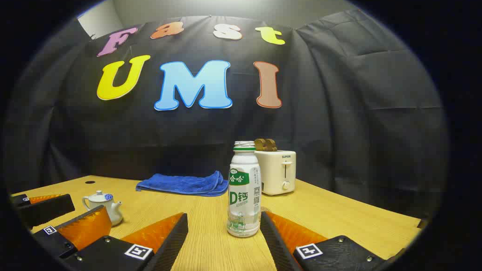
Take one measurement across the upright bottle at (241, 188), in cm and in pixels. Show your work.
True size: about 5.8 cm
Edge pixels: (228, 188), (261, 190)
Apparent size = sqrt((261 - 228)^2 + (190 - 188)^2) = 33 px
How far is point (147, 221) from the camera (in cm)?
28.2
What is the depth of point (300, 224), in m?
0.27
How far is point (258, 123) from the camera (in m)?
0.69
